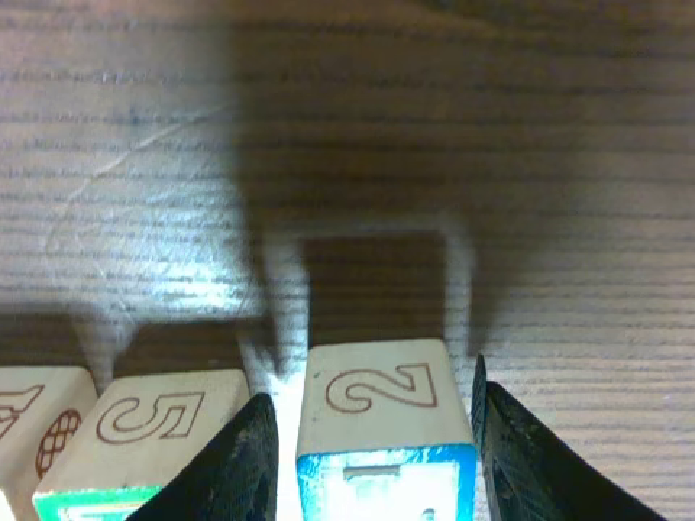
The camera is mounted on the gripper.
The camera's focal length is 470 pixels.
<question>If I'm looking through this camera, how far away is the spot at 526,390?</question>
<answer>I'd estimate 108 mm.</answer>
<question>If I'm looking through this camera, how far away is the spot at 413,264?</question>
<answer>I'd estimate 95 mm.</answer>
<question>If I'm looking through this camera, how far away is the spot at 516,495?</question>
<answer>I'd estimate 78 mm.</answer>
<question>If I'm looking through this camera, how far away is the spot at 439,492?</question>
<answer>I'd estimate 80 mm.</answer>
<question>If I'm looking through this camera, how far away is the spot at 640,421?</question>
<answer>I'd estimate 113 mm.</answer>
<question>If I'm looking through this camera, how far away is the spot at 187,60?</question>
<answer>I'd estimate 79 mm.</answer>
